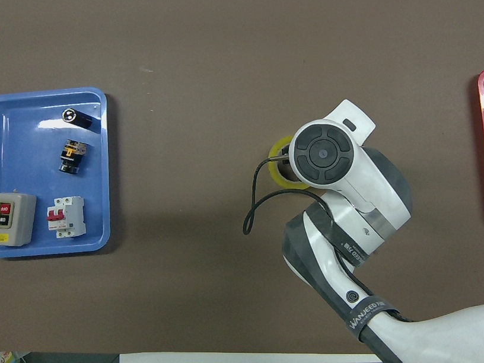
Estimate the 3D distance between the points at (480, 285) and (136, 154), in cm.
75.5
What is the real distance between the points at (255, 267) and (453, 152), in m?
0.48
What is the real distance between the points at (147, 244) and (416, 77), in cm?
66.6
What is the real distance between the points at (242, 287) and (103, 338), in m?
0.29
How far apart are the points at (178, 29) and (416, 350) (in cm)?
77.0
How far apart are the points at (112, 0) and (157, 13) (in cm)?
10.4
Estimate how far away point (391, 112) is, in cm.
86.1
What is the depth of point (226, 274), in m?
0.83
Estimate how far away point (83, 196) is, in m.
0.84
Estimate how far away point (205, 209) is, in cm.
84.6
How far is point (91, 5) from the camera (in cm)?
88.9
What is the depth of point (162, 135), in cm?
86.2
